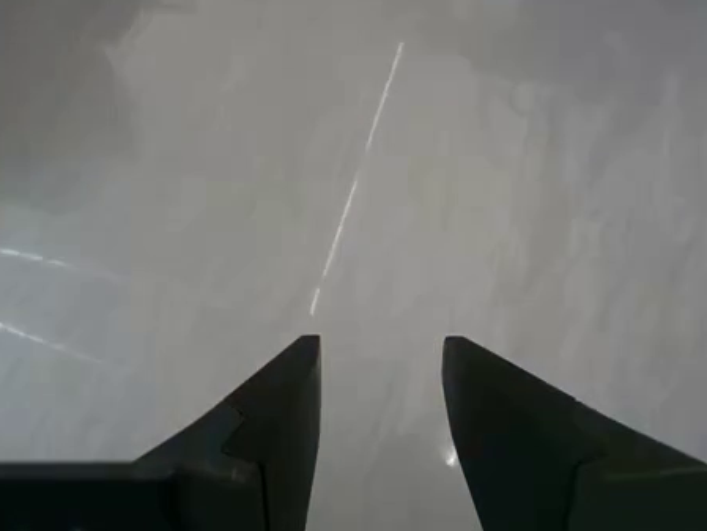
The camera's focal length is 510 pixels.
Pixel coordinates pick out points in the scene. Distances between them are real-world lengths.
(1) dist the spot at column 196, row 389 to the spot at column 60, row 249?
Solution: Best guess: 0.10 meters.
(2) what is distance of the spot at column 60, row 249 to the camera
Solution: Depth: 0.23 meters.
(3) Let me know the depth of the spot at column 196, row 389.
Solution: Roughly 0.20 meters from the viewpoint.
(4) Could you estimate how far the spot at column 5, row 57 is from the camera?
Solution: About 0.28 meters.
